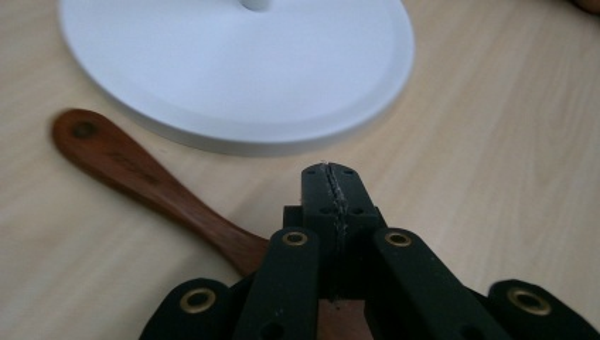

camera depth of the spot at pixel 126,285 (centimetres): 12
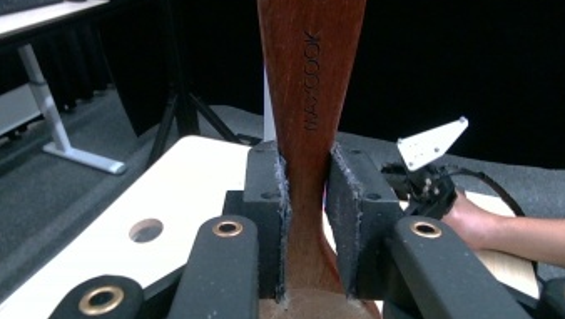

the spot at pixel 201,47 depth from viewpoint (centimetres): 150
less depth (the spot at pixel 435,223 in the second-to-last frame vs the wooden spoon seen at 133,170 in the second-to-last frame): wooden spoon seen at 133,170 in the second-to-last frame
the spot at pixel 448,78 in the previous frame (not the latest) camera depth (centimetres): 21
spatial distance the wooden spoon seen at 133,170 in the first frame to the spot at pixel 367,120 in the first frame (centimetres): 11
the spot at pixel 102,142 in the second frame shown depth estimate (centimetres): 197
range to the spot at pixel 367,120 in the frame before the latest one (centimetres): 16
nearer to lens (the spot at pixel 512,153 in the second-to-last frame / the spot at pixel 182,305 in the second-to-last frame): spot at pixel 182,305 in the second-to-last frame
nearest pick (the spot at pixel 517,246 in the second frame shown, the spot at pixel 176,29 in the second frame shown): spot at pixel 517,246 in the second frame shown
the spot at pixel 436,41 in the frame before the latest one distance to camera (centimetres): 22
